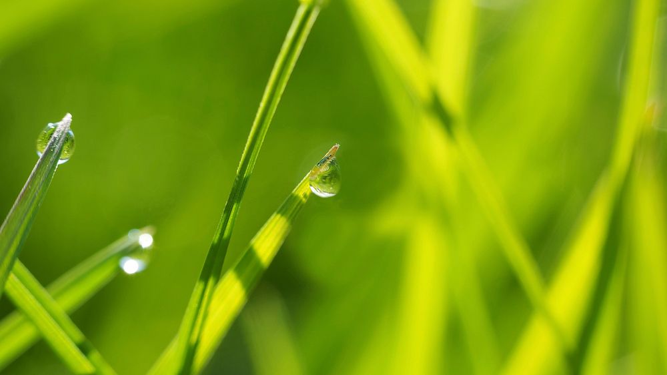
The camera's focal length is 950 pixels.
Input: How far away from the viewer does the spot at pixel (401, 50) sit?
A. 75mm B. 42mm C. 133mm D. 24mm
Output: A
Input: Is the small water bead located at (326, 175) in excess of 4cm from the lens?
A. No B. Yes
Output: B
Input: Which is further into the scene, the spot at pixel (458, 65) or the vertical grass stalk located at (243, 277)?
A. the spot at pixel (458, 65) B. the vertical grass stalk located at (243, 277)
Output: A
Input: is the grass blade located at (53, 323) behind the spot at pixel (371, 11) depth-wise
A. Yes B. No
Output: B
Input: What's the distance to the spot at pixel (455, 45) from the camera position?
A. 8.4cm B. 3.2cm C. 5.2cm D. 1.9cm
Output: A
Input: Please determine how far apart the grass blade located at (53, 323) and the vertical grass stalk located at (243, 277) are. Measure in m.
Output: 0.011m.
